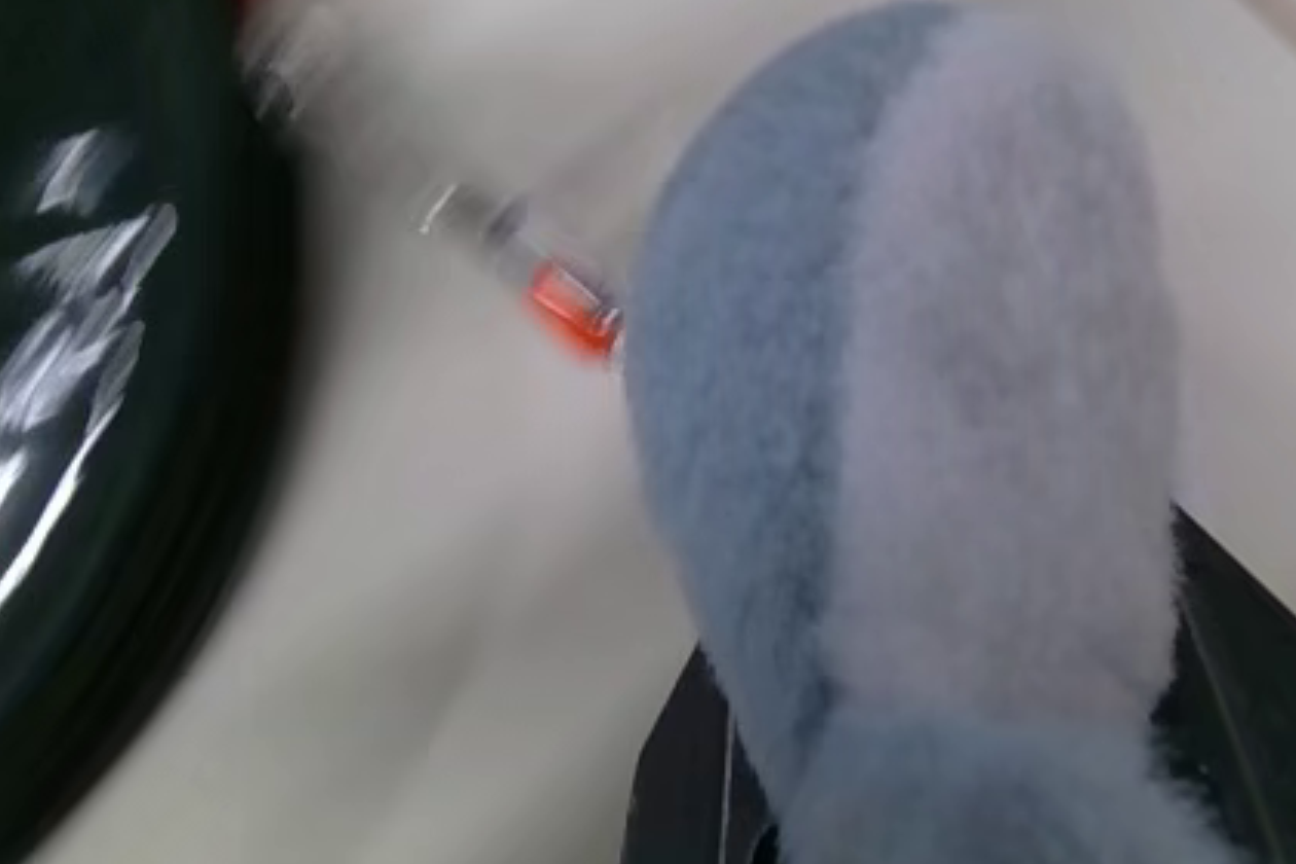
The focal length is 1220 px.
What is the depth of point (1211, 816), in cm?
6.0
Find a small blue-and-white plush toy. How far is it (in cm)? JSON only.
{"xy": [902, 374], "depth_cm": 6.3}
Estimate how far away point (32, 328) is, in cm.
11.1
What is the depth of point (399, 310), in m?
0.123
